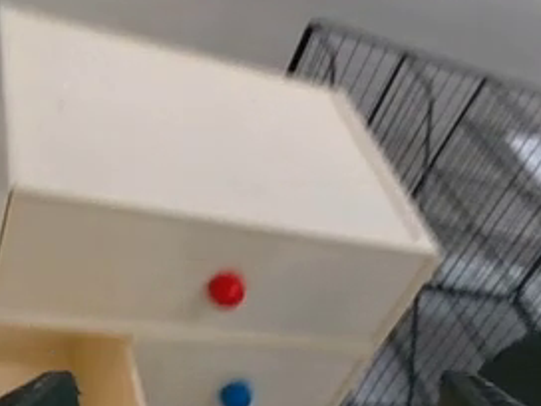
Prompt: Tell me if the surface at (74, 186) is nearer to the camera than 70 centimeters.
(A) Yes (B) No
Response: (A) Yes

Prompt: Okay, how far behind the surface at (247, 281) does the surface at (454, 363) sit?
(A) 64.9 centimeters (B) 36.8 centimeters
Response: (B) 36.8 centimeters

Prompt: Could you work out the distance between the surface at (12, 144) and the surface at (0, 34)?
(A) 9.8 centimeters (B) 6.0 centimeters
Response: (A) 9.8 centimeters

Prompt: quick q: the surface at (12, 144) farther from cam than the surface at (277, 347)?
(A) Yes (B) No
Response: (B) No

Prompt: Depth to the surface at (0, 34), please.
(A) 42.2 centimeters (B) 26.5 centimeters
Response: (A) 42.2 centimeters

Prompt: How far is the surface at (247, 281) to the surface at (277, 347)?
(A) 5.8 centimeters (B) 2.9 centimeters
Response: (A) 5.8 centimeters

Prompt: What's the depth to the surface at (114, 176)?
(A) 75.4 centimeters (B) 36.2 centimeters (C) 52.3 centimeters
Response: (B) 36.2 centimeters

